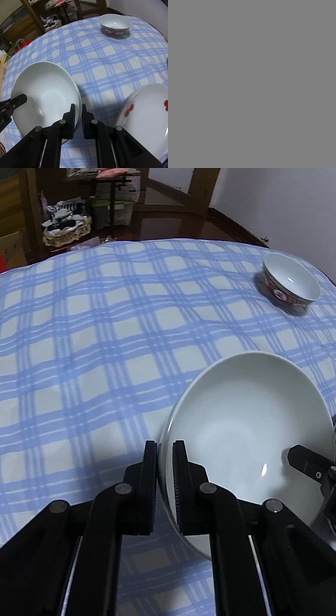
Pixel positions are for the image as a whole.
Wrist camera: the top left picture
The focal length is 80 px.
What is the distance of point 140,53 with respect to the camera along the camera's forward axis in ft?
0.57

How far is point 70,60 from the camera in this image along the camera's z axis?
0.679ft

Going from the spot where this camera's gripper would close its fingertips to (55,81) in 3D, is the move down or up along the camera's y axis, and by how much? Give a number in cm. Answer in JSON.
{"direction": "up", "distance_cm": 4.4}

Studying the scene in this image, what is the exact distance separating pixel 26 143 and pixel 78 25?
387 mm

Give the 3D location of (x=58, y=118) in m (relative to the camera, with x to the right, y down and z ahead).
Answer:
(-0.050, 0.069, 0.143)

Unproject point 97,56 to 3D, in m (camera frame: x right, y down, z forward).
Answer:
(0.035, -0.072, 0.197)

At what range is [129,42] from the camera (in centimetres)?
19.9

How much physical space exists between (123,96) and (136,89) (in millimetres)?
36

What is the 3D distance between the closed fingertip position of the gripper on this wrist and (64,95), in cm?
3.7

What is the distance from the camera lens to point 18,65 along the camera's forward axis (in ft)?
0.90

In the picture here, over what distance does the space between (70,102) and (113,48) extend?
0.566 ft

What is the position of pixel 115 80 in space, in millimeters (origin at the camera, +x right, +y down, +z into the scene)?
(69, -7, 164)

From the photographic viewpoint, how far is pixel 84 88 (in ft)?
0.57

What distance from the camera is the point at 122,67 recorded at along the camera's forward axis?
0.564ft

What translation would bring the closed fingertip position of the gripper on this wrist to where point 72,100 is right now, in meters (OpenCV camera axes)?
(-0.010, -0.012, 0.004)

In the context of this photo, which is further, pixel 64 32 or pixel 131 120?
pixel 64 32

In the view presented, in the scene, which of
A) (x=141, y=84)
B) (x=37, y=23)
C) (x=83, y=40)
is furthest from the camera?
(x=37, y=23)

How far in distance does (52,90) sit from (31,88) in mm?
46

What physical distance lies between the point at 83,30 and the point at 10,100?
1.007 ft

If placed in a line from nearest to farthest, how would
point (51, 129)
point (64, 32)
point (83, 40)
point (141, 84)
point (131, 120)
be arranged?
point (51, 129)
point (131, 120)
point (141, 84)
point (83, 40)
point (64, 32)

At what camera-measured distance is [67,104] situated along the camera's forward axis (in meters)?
0.14

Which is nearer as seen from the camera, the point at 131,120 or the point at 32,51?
the point at 131,120

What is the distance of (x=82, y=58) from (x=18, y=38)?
1486mm

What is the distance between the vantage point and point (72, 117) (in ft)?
0.27

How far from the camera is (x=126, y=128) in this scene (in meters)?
0.12

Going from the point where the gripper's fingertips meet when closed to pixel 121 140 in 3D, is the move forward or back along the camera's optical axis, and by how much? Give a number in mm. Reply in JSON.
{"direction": "back", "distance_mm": 80}

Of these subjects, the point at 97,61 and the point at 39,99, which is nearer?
the point at 39,99
